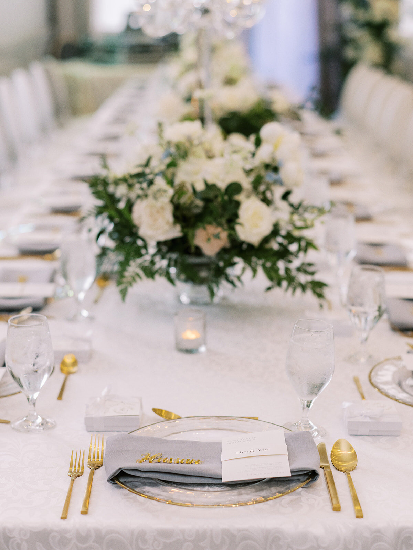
End to end, the glass of water at (30, 364) spans about 0.19 meters.
Side to side, the width of the glass of water at (30, 364) is about 0.08 meters.
The maximum extent of the stemmed wine glass at (309, 366) is roughly 0.18 meters.
To grasp the stemmed wine glass at (309, 366), the gripper must open about 0.08 meters.
Taking its longest dimension, the gray linen napkin at (193, 451) measures about 0.33 meters.
